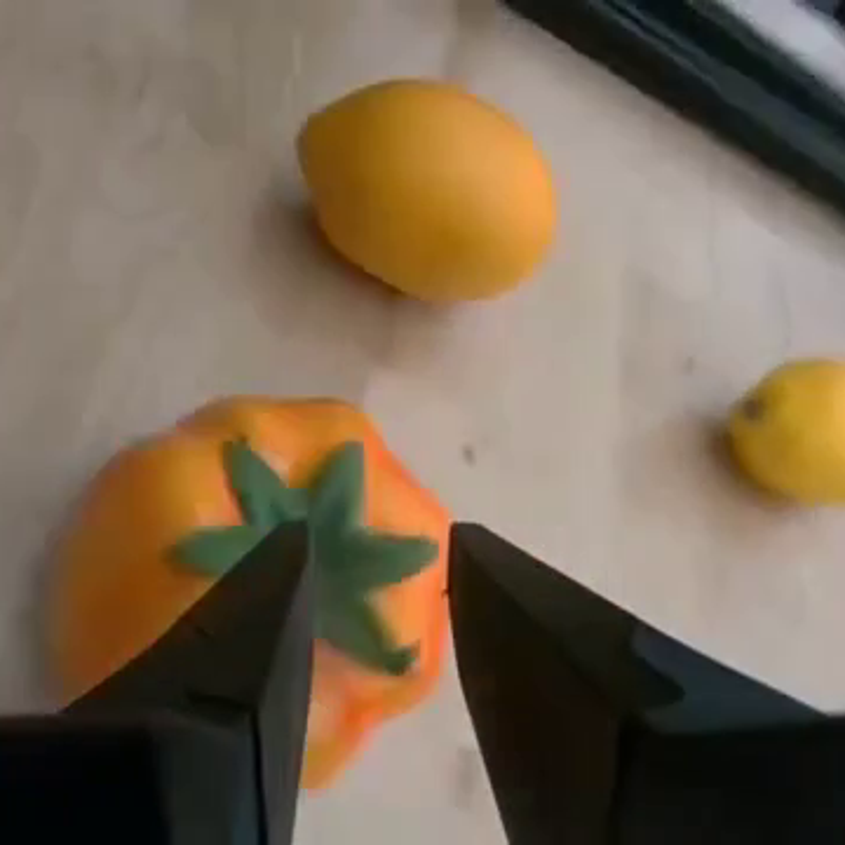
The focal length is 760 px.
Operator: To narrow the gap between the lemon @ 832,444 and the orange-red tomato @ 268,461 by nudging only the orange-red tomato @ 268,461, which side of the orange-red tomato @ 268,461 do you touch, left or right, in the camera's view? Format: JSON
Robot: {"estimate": "left"}
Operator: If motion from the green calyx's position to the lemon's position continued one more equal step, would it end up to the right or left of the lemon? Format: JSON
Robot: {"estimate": "right"}
